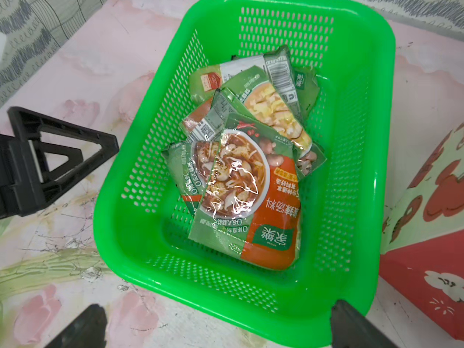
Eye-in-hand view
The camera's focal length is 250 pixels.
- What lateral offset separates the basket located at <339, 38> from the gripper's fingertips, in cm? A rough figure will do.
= 17 right
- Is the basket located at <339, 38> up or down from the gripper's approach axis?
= up
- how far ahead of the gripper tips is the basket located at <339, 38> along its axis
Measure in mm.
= 319
